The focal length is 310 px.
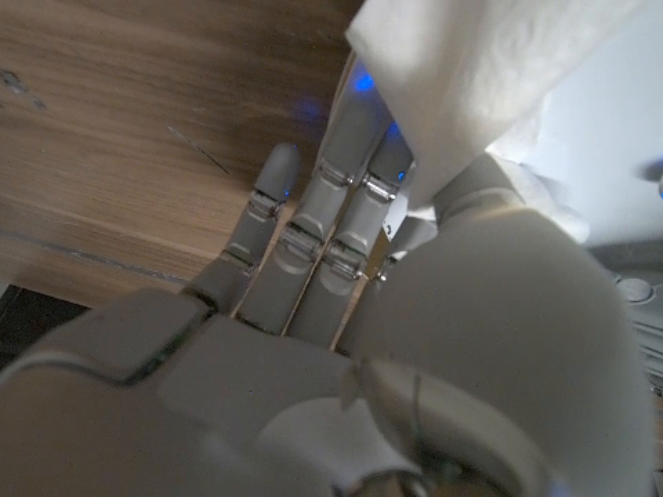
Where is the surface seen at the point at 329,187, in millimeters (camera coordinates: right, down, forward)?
(-1, -19, 105)

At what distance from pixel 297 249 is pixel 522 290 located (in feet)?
0.212

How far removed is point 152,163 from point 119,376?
4.87 inches

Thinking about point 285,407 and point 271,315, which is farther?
point 271,315

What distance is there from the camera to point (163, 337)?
6.4 centimetres

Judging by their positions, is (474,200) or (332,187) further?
(332,187)

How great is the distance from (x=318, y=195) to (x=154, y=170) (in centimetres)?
10.1

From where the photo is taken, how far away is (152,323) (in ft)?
0.217

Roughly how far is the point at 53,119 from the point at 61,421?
0.507 ft

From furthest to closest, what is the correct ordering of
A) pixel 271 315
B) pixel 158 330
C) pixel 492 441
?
pixel 271 315 → pixel 158 330 → pixel 492 441

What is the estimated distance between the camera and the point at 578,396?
0.149 ft

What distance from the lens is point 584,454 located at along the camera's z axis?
42 mm

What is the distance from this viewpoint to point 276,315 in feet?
0.312

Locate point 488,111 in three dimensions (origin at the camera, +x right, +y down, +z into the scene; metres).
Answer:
(0.037, -0.030, 0.075)

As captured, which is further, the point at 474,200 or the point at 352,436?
the point at 474,200

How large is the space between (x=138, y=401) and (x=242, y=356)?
20 mm

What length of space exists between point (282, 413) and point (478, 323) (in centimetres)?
3.8

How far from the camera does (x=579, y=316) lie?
5.1 cm

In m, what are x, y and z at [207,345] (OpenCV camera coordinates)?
(-0.027, 0.020, 0.065)

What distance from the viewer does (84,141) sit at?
150 mm

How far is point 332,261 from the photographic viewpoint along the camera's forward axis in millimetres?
104

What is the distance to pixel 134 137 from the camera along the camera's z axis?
14.1 cm

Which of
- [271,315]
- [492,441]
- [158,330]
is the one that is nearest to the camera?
[492,441]
